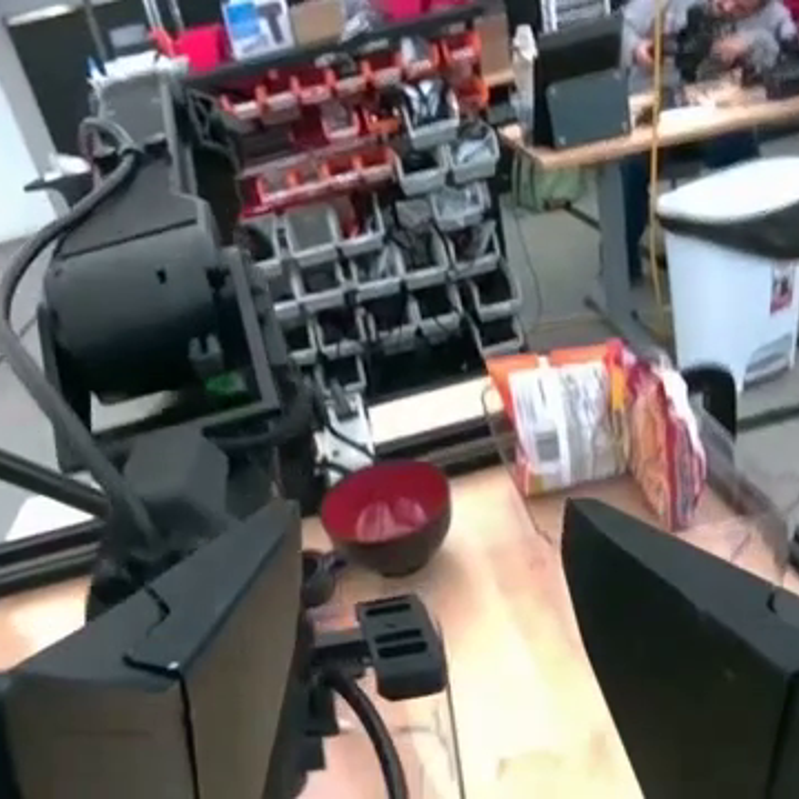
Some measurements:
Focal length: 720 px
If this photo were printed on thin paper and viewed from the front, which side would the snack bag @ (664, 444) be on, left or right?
right
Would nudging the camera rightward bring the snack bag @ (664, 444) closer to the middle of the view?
yes
